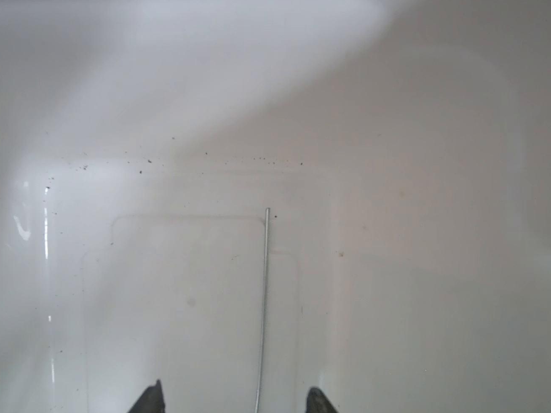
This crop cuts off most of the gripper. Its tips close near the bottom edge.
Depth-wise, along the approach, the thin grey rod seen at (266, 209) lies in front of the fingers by 10 centimeters.
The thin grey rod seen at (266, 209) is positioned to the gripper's right.
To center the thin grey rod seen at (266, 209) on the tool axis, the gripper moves 2 centimeters to the right and 3 centimeters up.
